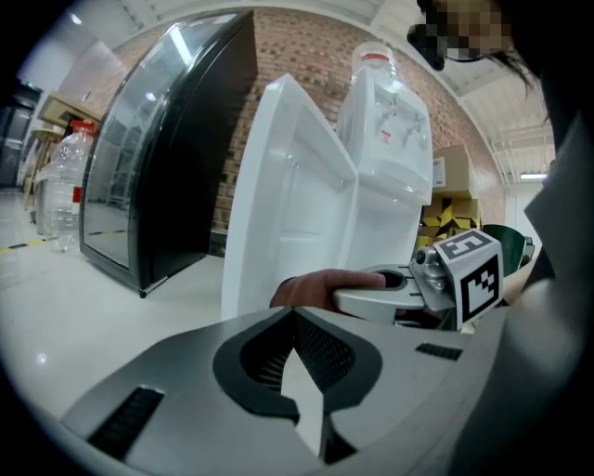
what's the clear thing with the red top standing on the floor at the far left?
it's a big clear plastic water bottle.

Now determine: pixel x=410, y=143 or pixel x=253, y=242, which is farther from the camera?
Pixel x=410, y=143

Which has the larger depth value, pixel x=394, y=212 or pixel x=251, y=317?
Pixel x=394, y=212

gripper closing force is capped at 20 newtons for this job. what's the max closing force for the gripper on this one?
it's capped at 20 newtons.

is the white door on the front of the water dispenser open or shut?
it's open, swung out to the left of the dispenser.

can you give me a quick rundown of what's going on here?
it's an indoor space with a brick wall, a glossy pale floor and a white water dispenser with its door open. a black glass-fronted cabinet stands to the left, and there are cardboard boxes off to the right. a gripper is in the foreground, with a hand and another device with black and white square markers just beyond it.

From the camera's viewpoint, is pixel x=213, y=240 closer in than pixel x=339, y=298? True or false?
False

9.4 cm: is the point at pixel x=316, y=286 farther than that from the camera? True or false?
True

